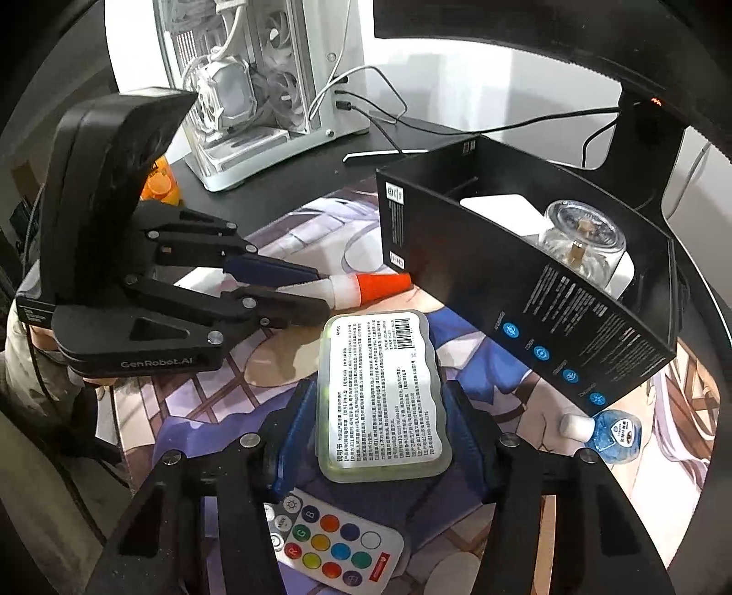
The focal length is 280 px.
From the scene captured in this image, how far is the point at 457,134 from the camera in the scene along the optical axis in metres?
0.381

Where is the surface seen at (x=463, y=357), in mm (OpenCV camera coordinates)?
(47, 22, 152)

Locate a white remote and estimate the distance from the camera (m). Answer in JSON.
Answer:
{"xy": [333, 540], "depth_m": 0.094}

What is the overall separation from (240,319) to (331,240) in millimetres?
125

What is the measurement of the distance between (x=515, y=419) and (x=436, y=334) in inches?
2.64

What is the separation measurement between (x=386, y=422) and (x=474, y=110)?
0.667 metres

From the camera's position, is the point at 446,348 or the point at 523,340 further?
the point at 446,348

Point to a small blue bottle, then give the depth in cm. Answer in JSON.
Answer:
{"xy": [608, 430], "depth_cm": 10.1}

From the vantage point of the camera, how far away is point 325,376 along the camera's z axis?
0.118 meters

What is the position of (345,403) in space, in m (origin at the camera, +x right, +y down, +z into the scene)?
(-0.014, 0.034, 0.109)

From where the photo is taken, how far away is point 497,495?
62 mm

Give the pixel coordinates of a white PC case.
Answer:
(257, 90)

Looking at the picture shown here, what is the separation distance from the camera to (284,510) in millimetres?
103

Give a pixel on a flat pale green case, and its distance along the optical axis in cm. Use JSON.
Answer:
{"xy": [382, 388], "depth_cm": 11.2}

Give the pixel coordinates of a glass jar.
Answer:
(580, 238)

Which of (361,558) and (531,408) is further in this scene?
(531,408)

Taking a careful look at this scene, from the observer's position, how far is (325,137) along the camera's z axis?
352 mm

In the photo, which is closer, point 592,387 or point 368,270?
point 592,387

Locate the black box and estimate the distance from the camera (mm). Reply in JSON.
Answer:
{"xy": [525, 298], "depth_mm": 118}

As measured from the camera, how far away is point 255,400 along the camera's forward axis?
0.143 m

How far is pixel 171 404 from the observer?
0.462 ft

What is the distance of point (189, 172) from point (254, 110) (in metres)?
0.218

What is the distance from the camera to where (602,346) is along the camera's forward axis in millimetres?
94
